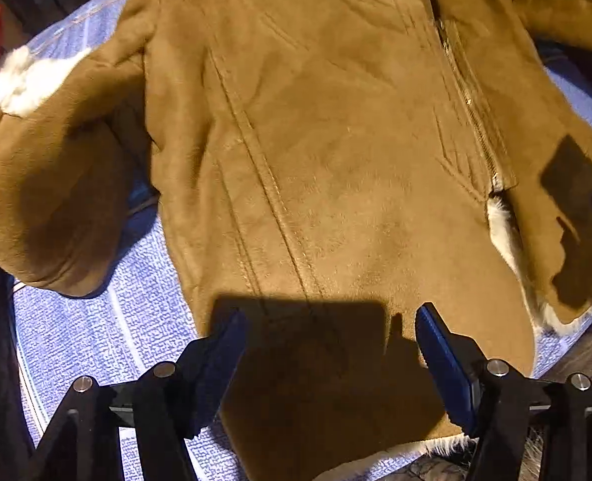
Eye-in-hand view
* **can see the tan suede jacket:** Yes.
